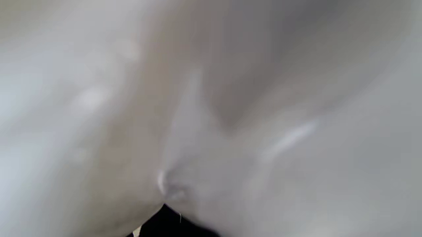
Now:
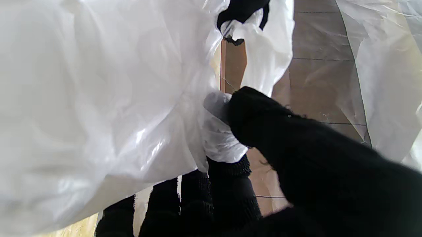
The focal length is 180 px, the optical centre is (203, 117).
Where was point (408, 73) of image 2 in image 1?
out of view
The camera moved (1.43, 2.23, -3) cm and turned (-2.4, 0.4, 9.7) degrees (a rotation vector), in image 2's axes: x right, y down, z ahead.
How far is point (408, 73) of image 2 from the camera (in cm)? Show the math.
Match in image 1: out of view, so can't triangulate
Depth by eye ≈ 58.3 cm
